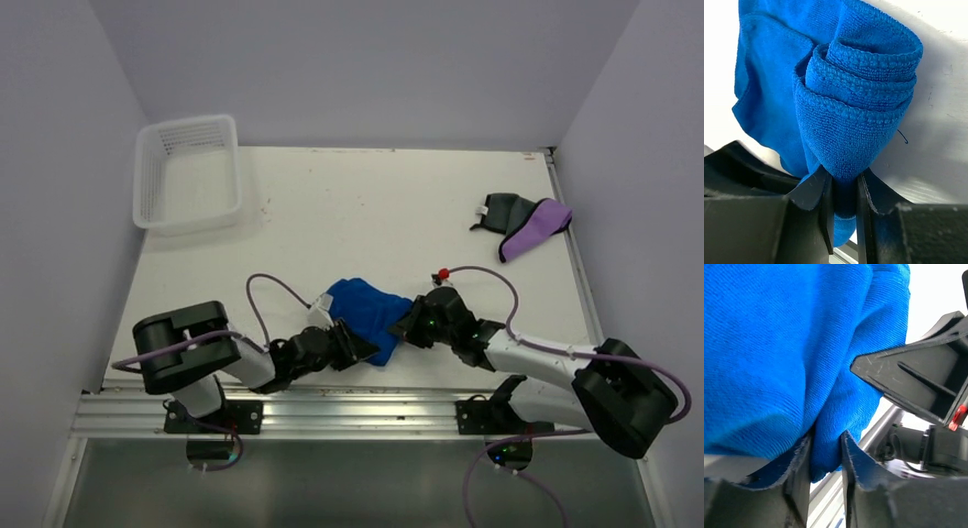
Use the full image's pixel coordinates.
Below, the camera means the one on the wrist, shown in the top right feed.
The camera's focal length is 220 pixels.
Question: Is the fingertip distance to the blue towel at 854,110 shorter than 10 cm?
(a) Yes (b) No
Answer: a

